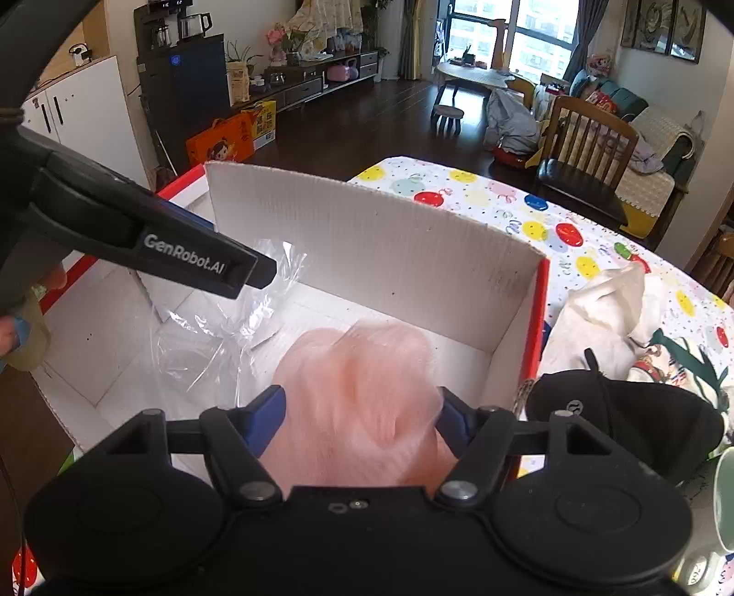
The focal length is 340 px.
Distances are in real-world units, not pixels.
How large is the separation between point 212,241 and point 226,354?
15.8 centimetres

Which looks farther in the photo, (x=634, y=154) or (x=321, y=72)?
(x=321, y=72)

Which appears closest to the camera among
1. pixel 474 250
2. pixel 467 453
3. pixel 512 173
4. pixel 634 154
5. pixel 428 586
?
pixel 428 586

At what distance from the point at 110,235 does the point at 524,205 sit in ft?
1.608

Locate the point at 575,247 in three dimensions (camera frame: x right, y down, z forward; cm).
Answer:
(28.6, -8.8, 38.7)

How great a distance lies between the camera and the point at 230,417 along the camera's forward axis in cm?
9.7

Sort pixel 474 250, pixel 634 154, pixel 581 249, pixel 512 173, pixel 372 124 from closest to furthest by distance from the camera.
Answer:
pixel 474 250, pixel 581 249, pixel 634 154, pixel 512 173, pixel 372 124

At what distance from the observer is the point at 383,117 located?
2.610 m

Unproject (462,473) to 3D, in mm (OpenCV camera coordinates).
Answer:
(23, 36, 68)

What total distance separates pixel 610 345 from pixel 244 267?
0.347 meters

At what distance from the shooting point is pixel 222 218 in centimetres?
31.0

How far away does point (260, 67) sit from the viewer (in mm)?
2188

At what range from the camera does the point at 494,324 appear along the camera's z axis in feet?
0.858

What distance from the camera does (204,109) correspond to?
5.343 feet

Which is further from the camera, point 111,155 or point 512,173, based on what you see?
point 512,173

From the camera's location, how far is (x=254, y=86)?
205.5cm

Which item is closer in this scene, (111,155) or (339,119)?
(111,155)

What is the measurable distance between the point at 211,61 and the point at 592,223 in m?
2.093

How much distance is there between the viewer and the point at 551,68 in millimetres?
3068

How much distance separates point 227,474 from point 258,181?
0.852 ft

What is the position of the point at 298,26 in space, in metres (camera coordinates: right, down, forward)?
(-0.546, -2.533, 2.199)

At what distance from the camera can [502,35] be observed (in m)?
2.840

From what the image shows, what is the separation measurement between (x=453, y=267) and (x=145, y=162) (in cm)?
221.7
